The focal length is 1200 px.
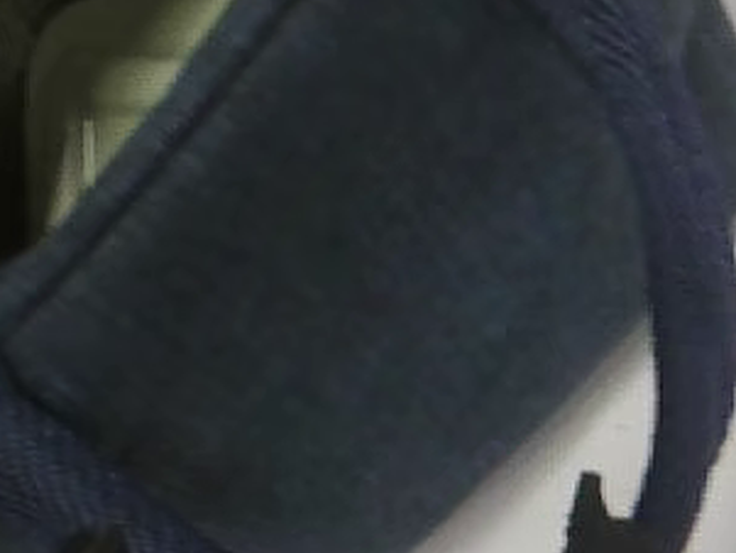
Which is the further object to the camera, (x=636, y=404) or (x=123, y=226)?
(x=636, y=404)

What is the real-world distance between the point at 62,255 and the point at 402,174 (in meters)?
0.058

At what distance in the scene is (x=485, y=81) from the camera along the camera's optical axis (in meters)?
0.201

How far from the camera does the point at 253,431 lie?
20.0 centimetres

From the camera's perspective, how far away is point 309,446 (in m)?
0.213

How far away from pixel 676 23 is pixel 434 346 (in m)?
0.094

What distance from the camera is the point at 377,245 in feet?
0.665

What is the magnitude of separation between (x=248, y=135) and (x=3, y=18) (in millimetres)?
137

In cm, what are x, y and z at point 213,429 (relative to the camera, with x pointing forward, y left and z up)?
(19.3, 2.5, -2.5)

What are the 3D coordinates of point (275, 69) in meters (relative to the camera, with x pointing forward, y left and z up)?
(0.179, 0.014, 0.030)

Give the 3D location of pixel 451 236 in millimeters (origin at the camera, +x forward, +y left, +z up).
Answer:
(213, -15, 7)

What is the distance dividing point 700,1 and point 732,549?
0.440 ft

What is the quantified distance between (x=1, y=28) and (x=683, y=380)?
185 millimetres

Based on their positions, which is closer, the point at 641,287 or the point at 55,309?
the point at 55,309

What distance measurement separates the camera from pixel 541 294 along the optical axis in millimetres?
242

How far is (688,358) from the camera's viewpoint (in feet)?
0.639

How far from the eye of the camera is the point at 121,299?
17.4 cm

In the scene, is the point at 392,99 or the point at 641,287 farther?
the point at 641,287

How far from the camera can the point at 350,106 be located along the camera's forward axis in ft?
0.616

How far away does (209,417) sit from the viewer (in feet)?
0.625

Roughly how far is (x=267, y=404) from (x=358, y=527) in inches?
2.05
